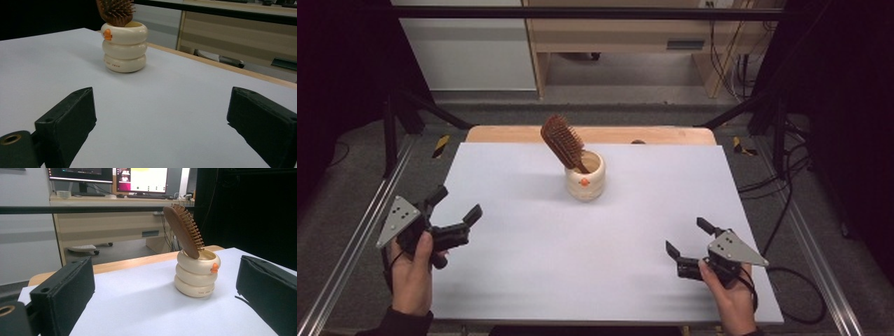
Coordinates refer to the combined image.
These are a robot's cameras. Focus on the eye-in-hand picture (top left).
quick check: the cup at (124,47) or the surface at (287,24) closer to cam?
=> the cup at (124,47)
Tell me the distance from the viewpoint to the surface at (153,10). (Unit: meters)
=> roughly 1.553 meters
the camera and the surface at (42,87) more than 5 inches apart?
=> yep
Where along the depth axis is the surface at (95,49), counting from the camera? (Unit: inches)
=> roughly 18.1 inches
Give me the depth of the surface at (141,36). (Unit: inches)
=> roughly 12.5 inches
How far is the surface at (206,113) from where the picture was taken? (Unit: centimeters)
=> roughly 24.9 centimeters
